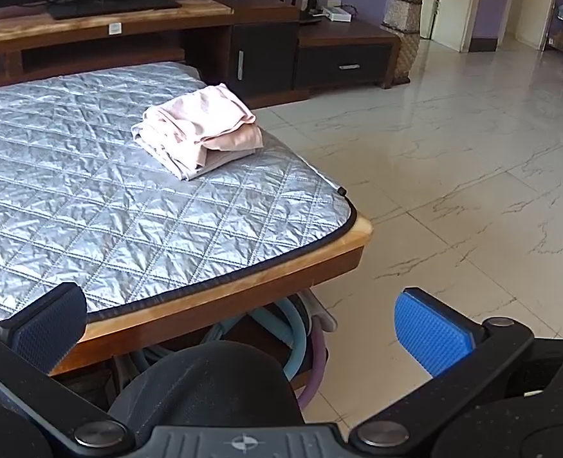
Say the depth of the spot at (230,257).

0.55 m

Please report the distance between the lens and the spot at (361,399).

0.89 m

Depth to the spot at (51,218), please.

0.56 m

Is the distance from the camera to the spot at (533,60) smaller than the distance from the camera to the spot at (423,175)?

No

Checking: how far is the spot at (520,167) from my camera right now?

1.79 m

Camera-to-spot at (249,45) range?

1.68 m

